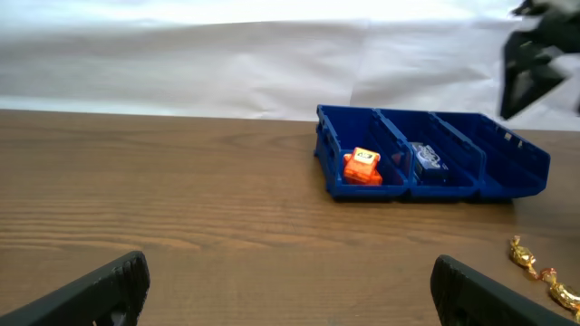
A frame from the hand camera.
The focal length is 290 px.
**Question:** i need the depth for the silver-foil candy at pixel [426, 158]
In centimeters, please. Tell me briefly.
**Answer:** From the lens, the silver-foil candy at pixel [426, 158] is about 43.1 cm away.

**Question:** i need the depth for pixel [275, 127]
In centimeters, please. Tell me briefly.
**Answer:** From the lens, pixel [275, 127] is about 59.8 cm away.

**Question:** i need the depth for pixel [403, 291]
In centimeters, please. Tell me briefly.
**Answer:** From the lens, pixel [403, 291] is about 28.9 cm away.

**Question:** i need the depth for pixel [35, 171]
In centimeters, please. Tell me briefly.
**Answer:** From the lens, pixel [35, 171] is about 40.8 cm away.

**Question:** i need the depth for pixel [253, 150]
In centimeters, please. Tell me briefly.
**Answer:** From the lens, pixel [253, 150] is about 50.8 cm away.

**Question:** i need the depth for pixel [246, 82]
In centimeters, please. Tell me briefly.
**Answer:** From the lens, pixel [246, 82] is about 58.2 cm away.

